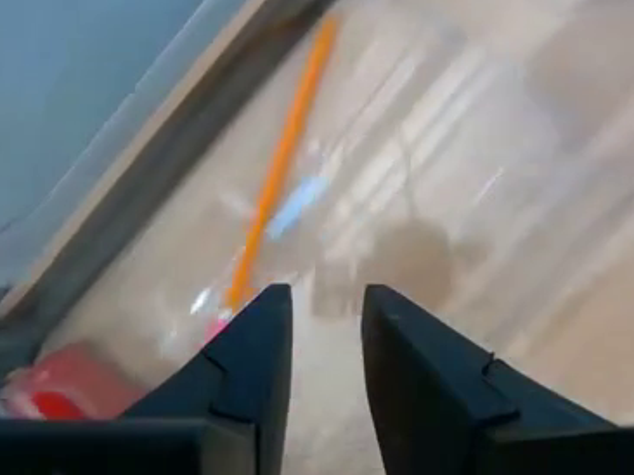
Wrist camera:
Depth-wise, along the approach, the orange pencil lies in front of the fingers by 18.9 cm.
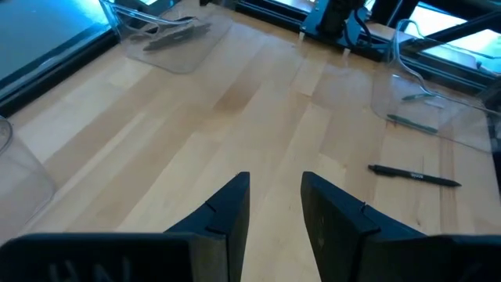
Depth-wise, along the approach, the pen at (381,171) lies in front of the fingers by 25.2 cm.
